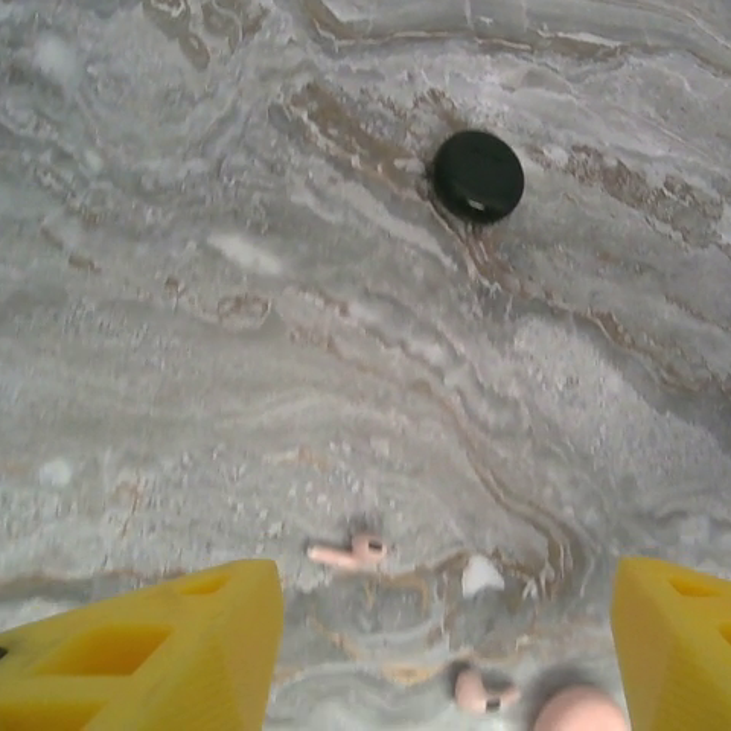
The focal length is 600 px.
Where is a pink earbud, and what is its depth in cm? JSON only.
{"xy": [349, 552], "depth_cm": 25.5}
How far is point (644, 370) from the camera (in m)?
0.34
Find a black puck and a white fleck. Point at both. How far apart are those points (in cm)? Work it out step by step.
Black puck: at (477, 174), depth ≈ 29.7 cm
White fleck: at (482, 576), depth ≈ 27.6 cm
Offset in the image plane ≈ 19.3 cm
Depth offset = 29.7 − 27.6 = 2.1 cm
Distance = √(offset in the image plane² + depth offset²) = √(19.3² + 2.1²) = 19.4 cm
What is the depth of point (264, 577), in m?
0.08
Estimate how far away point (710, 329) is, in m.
0.36
